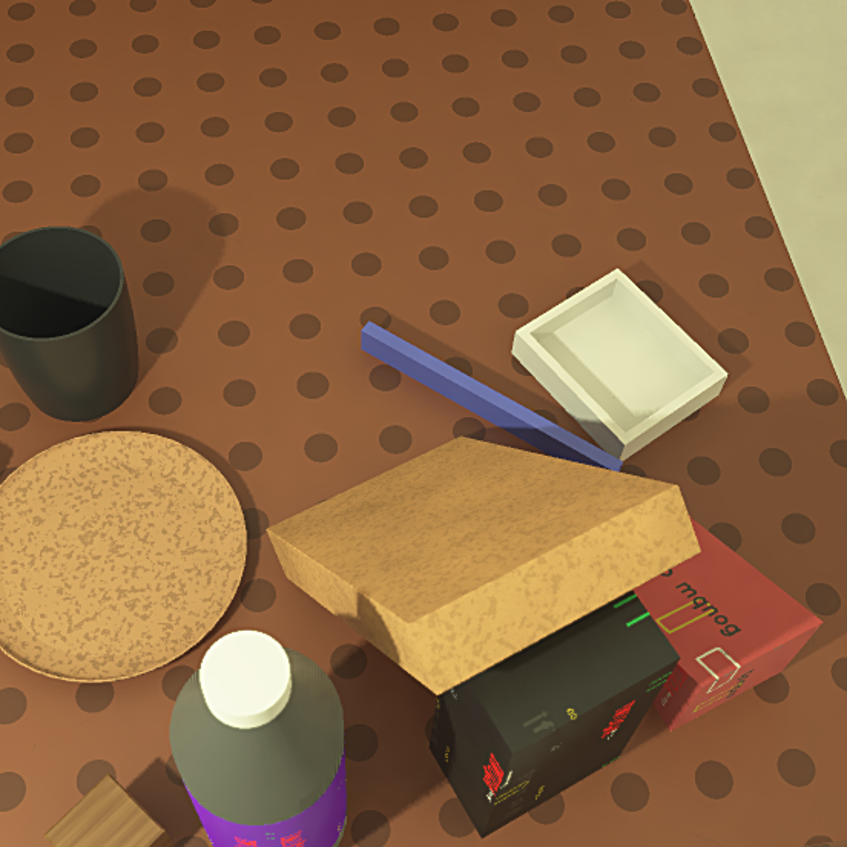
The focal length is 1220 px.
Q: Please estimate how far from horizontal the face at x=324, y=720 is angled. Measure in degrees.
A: 62 degrees
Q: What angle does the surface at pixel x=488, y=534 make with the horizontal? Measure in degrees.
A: 50 degrees
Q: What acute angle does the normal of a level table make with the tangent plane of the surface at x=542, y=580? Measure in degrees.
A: 50 degrees
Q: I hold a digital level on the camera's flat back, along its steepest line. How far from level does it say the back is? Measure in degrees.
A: 32 degrees
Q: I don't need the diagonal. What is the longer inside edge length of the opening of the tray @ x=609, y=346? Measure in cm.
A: 8.2 cm
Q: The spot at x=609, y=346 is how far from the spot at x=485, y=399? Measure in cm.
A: 9.0 cm
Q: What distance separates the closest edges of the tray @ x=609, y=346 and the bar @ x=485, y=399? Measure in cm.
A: 0.8 cm
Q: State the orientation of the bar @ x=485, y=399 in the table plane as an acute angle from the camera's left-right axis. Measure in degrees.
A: 33 degrees
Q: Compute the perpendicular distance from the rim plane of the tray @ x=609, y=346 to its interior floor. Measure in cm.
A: 1.6 cm
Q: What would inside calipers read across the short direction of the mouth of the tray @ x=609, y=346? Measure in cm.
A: 6.8 cm
